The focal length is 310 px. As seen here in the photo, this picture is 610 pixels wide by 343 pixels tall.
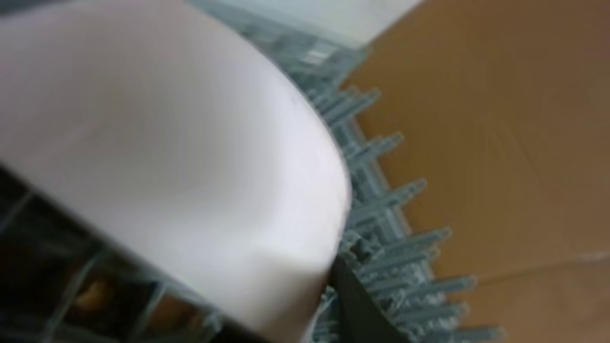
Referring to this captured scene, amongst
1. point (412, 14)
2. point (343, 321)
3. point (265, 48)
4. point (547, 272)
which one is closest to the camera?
point (343, 321)

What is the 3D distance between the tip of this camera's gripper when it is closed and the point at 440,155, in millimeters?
417

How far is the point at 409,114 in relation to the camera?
0.473 m

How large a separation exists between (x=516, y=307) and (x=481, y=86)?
30.9 centimetres

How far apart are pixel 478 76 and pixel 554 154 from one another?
0.451ft

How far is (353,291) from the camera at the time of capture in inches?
2.76

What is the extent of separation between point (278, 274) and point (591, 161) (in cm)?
46.5

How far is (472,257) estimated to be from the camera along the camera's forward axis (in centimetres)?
44.4

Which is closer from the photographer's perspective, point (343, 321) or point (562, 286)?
point (343, 321)

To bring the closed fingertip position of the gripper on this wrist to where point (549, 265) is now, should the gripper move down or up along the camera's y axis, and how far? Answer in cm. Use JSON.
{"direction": "down", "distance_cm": 9.0}

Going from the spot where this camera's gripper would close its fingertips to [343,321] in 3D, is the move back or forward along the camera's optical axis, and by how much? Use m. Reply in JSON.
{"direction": "back", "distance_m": 0.036}

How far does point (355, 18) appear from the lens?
41.4cm

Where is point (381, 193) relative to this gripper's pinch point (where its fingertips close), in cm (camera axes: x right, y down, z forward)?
(9.6, -0.6, 28.0)

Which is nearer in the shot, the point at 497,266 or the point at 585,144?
the point at 585,144

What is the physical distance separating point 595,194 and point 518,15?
0.795 ft

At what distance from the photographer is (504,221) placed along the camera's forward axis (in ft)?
1.381

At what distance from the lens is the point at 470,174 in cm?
43.7

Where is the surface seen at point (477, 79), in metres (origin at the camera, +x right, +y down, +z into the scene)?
(0.240, -0.125, 0.422)

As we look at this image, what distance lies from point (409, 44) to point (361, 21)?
0.091 m

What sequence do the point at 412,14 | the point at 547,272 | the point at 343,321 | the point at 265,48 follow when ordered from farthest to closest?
the point at 412,14 → the point at 547,272 → the point at 265,48 → the point at 343,321

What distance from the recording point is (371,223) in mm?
352

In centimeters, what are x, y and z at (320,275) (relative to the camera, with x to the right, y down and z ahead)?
(0.5, 2.9, 8.6)

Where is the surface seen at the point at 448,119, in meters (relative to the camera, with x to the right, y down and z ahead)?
(0.212, -0.073, 0.446)

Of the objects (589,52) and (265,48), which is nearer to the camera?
(265,48)

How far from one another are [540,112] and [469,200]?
14.2cm

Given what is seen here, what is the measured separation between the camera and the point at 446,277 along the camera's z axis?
18.24 inches

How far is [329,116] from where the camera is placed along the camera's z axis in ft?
1.155
